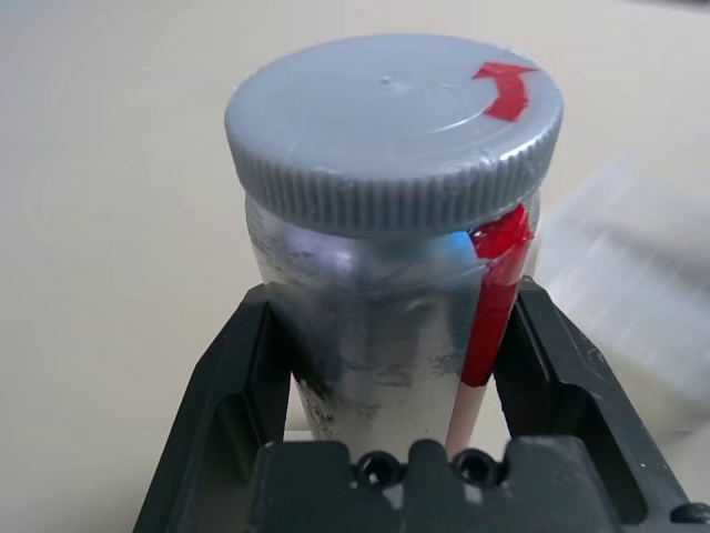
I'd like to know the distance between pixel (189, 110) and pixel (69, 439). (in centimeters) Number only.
31.6
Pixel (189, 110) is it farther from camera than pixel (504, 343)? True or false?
True
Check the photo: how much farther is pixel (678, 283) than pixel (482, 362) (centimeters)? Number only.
16.1
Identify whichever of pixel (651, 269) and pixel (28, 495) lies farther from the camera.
pixel (651, 269)
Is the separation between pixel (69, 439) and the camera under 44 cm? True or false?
True
